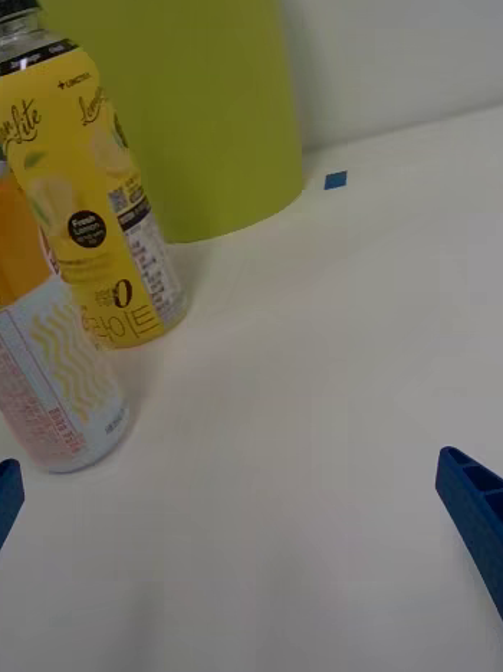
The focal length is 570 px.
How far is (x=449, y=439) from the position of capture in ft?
0.71

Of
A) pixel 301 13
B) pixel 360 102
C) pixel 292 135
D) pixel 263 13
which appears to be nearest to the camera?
pixel 263 13

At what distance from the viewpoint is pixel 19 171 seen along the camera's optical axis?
0.937ft

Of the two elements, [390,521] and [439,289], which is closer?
[390,521]

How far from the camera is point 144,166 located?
16.66 inches

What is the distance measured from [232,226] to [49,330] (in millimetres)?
250

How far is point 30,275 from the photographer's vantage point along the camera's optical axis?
215mm

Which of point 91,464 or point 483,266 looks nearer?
point 91,464

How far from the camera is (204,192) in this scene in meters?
0.43

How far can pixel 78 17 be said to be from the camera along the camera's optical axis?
358mm

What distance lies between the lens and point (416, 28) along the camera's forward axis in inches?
19.91

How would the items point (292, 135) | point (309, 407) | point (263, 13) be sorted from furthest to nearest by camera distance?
point (292, 135)
point (263, 13)
point (309, 407)

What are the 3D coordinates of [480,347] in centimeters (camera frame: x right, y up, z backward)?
(10.2, -0.5, -25.6)

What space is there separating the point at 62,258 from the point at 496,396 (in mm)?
231

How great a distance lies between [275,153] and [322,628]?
0.36m

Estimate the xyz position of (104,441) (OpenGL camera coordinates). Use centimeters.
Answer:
(-6.7, -4.8, -25.7)

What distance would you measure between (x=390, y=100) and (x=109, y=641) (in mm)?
520

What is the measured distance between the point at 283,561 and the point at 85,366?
11.5cm

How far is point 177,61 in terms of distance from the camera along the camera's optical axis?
0.38 meters

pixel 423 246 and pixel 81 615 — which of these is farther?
pixel 423 246

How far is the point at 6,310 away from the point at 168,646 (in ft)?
0.43

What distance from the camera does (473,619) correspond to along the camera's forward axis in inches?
6.40

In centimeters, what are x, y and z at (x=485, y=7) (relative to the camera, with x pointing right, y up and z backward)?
(20.9, 29.3, -49.2)
